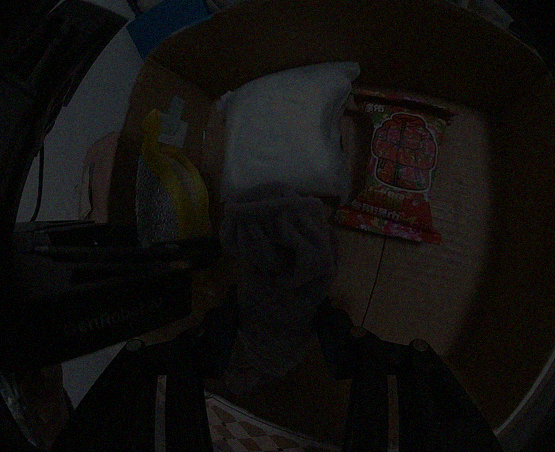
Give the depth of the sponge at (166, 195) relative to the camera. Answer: About 10.7 cm
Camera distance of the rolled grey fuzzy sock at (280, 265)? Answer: About 8.5 cm
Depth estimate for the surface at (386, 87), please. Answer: About 13.2 cm
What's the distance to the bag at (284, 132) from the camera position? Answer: About 12.1 cm
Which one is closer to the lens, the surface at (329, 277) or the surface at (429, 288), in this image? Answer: The surface at (329, 277)
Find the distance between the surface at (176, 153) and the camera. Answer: About 11.8 cm
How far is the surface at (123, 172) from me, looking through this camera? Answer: About 14.1 cm
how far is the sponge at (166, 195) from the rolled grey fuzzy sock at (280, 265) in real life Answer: About 7.5 cm
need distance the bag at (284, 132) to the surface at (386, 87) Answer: About 11.0 cm
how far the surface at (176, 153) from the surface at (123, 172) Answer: About 7.0 cm
